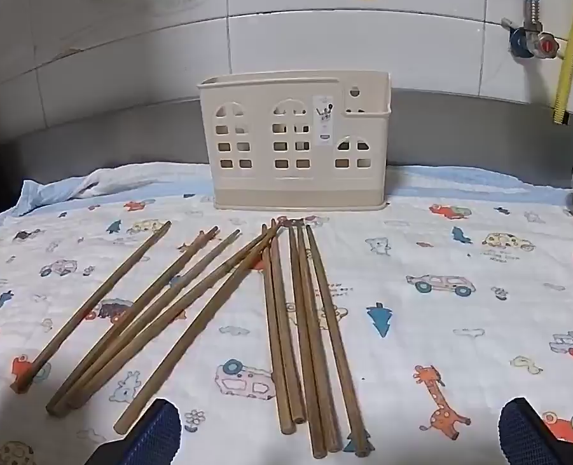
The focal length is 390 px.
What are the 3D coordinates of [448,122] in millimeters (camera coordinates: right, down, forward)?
(205, -150, 469)

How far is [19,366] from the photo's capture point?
0.806ft

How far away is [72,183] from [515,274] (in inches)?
23.40

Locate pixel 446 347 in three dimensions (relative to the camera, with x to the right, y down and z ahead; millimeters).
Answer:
(103, 74, 231)

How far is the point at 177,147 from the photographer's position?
51.9cm

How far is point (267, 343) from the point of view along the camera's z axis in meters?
0.253

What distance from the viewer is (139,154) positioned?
53.1 cm

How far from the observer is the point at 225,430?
7.71 inches

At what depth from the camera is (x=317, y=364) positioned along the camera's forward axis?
9.03 inches

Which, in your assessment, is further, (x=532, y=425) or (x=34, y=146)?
(x=34, y=146)

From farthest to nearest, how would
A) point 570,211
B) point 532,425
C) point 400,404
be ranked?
point 570,211
point 400,404
point 532,425

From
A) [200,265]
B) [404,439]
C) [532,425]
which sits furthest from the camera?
[200,265]

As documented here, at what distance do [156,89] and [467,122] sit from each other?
42.5 cm

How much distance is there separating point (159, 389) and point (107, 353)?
0.183 feet

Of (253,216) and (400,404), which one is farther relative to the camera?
(253,216)

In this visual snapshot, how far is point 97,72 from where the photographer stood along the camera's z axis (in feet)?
1.652

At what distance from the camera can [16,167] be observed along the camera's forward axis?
1.826 ft

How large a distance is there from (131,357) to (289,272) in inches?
5.67

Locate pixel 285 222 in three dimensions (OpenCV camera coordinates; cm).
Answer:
(-0.1, -1.0, 39.6)

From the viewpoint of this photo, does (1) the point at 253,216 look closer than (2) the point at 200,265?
No

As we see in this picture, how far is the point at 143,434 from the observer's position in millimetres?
83

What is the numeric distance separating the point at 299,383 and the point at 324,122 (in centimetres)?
24.9

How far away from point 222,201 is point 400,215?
195 mm
